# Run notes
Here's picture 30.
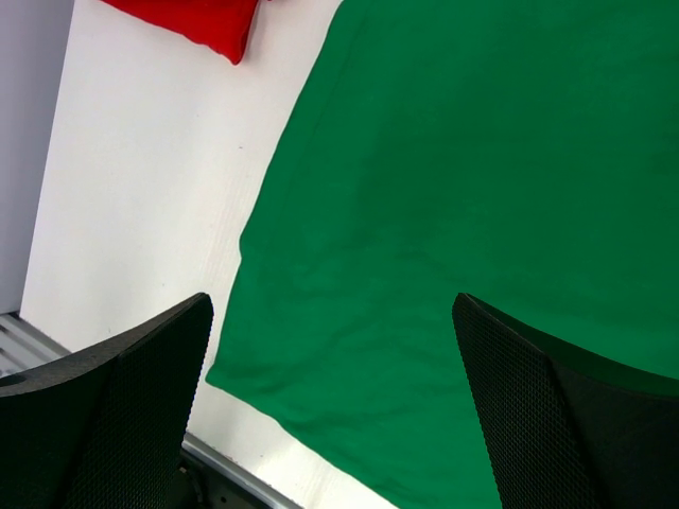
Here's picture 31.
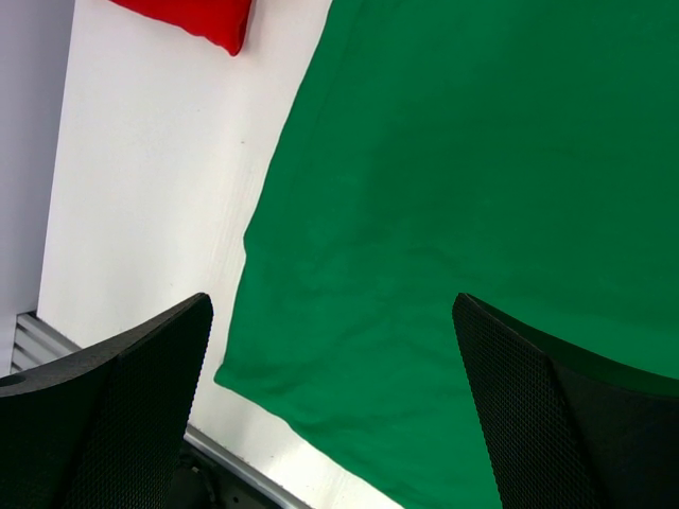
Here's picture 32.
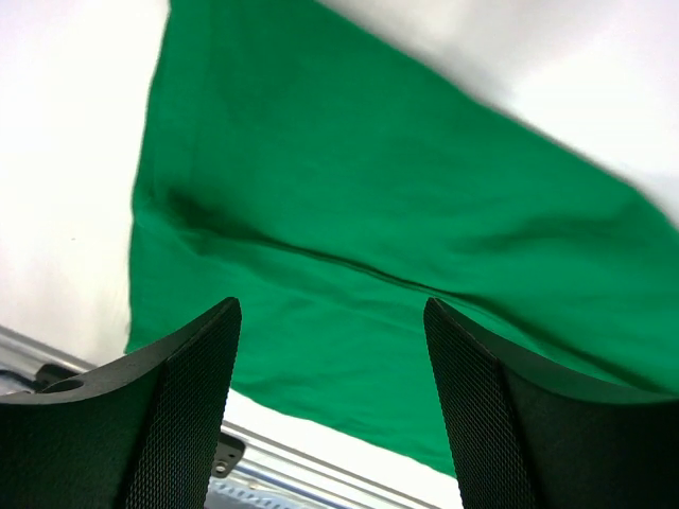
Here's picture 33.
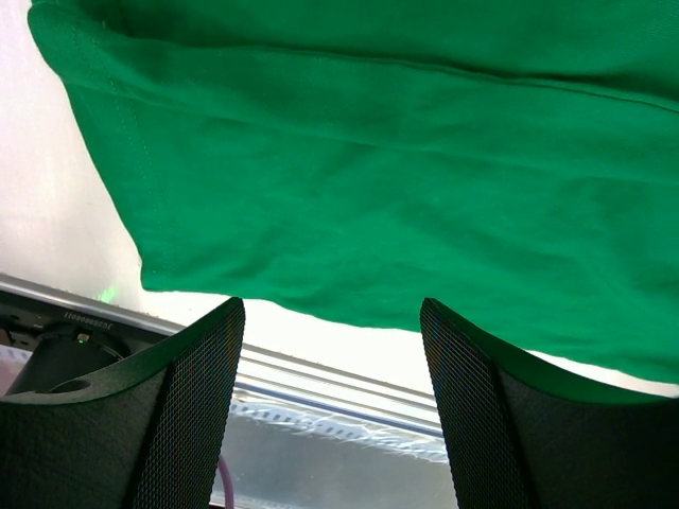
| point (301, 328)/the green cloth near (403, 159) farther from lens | Point (301, 328) |
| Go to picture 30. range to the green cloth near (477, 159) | 0.30 metres |
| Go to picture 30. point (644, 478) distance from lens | 0.06 metres |
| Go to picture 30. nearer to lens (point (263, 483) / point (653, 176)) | Point (653, 176) |
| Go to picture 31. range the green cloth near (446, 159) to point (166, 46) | 0.27 metres |
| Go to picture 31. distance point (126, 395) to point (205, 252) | 0.31 metres |
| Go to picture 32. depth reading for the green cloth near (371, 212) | 0.23 metres |
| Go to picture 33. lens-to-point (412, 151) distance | 0.18 metres |
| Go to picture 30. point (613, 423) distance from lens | 0.07 metres |
